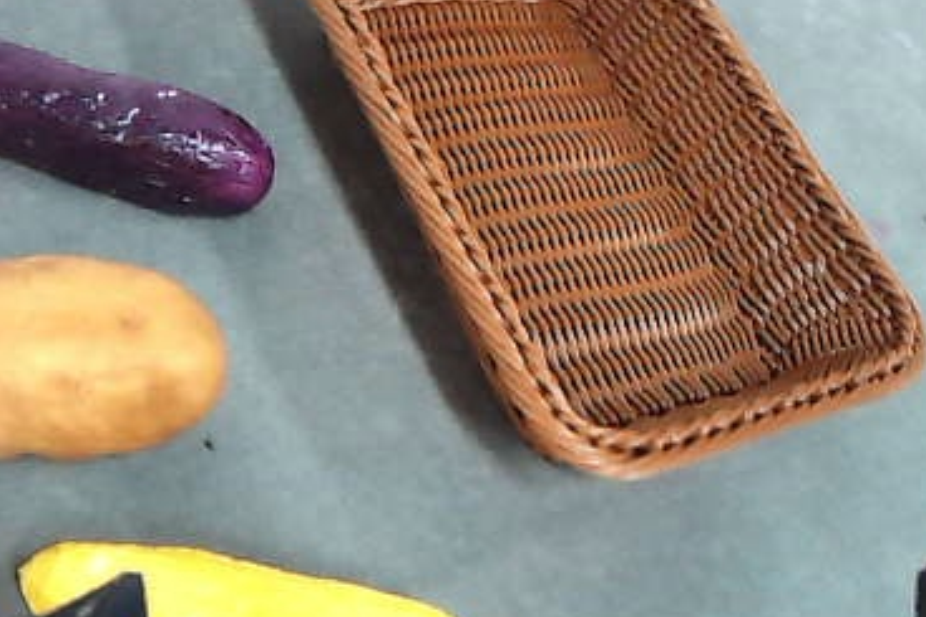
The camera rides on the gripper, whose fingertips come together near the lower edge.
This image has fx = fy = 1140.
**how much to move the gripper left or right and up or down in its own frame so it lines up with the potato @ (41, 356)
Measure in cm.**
14.2 cm left, then 3.9 cm down

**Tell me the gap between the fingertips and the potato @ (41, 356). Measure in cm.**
24.4 cm

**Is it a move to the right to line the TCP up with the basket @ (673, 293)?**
Yes

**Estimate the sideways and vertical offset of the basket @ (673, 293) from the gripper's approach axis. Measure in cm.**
6.0 cm right, then 7.3 cm down

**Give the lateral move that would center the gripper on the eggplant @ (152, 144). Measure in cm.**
13.7 cm left

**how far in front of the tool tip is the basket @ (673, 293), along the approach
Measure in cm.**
37.2 cm

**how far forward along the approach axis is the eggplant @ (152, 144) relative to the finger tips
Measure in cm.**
29.3 cm

